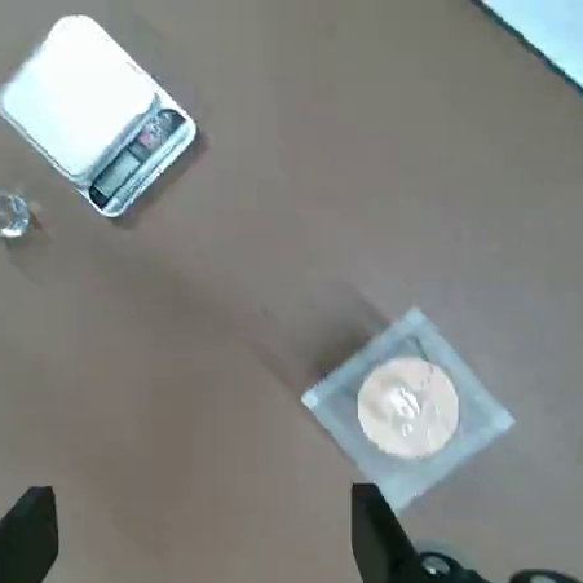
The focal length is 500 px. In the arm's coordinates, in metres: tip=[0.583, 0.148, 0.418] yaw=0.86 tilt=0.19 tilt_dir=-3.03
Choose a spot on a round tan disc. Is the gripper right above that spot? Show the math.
Round tan disc: pixel (407, 400)
Spot straight below the gripper: (282, 366)
Error right in the image ≈ 0.111 m
Error up in the image ≈ -0.017 m
Image right, in the arm's axes = (cos(yaw), sin(yaw)) = (cos(0.86), sin(0.86)) = (0.652, 0.758)
Image up, in the arm's axes = (-sin(yaw), cos(yaw)) = (-0.758, 0.652)
Move = error right · image right + error up · image up = 0.111 · (0.652, 0.758) + (-0.017) · (-0.758, 0.652) = (0.085, 0.073) m
New position = tip + move = (0.583, 0.148) + (0.085, 0.073) = (0.668, 0.221) m
Length of the move = √(0.085² + 0.073²) = 0.112 m
Lined up (within 0.02 m)? 0.112 ≥ 0.02, so no
